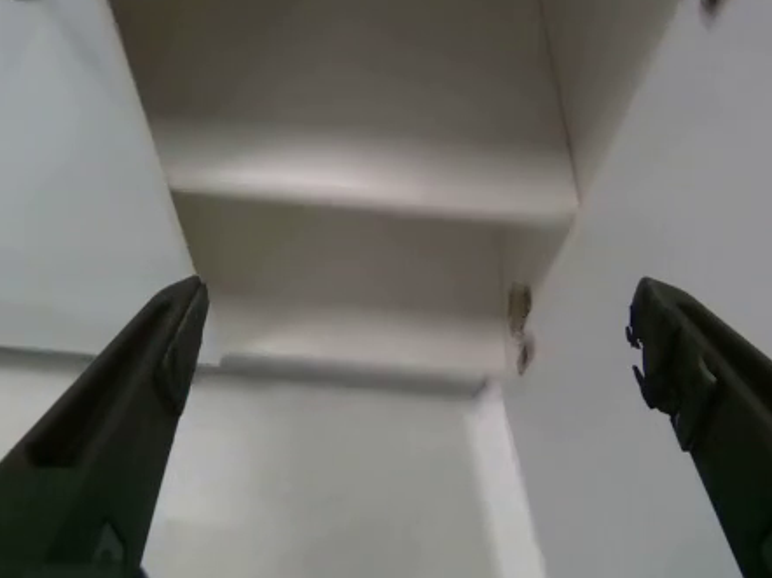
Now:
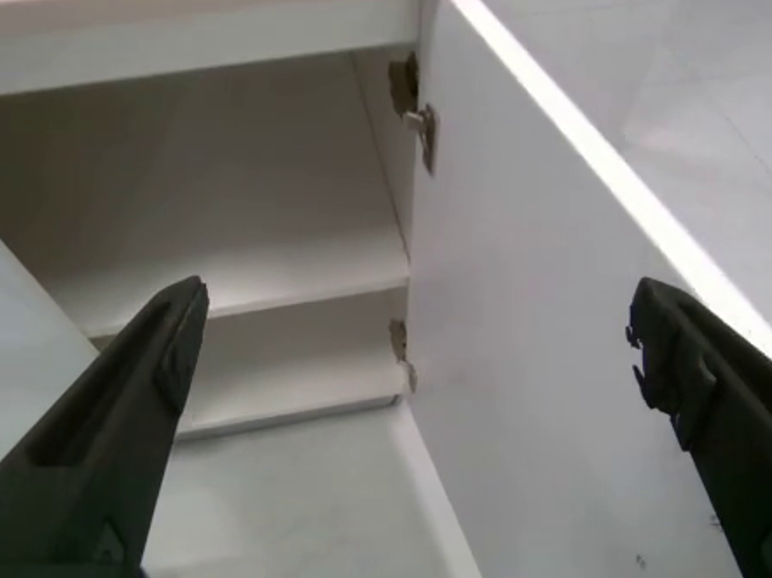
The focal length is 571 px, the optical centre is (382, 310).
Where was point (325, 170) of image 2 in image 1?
[488, 80]
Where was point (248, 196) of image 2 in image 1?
[393, 86]
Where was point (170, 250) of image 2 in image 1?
[290, 119]
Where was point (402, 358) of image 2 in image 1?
[518, 328]
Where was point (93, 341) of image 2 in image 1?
[174, 195]
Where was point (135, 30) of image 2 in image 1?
out of view
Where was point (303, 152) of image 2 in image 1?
[464, 58]
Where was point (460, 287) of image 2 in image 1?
[702, 190]
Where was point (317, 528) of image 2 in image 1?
[356, 509]
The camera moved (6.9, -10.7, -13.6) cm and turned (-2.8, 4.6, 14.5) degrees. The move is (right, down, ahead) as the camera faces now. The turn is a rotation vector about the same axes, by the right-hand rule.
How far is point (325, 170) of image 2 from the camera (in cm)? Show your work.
In image 1: (488, 80)
Lens distortion: small
With the camera's turn undone = (488, 80) rotated by (2.8, -4.6, -14.5) degrees = (378, 35)
Disparity in y = 35 - 170 = -135 px
Pixels from centre = 35 - 310 = -275 px
Depth = (focal length * move down - pixels from centre * move ahead) / disparity = (571 * (-10.7) - (-275) * (-13.6)) / (-135) = (-6109.7 - 3740) / (-135) = -9849.7 / (-135) = 73.0 cm
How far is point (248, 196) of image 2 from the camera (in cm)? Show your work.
In image 1: (393, 86)
Lens distortion: small
With the camera's turn undone = (393, 86) rotated by (2.8, -4.6, -14.5) degrees = (286, 62)
Disparity in y = 62 - 196 = -134 px
Pixels from centre = 62 - 310 = -248 px
Depth = (focal length * move down - pixels from centre * move ahead) / disparity = (571 * (-10.7) - (-248) * (-13.6)) / (-134) = (-6109.7 - 3372.8) / (-134) = -9482.5 / (-134) = 70.8 cm
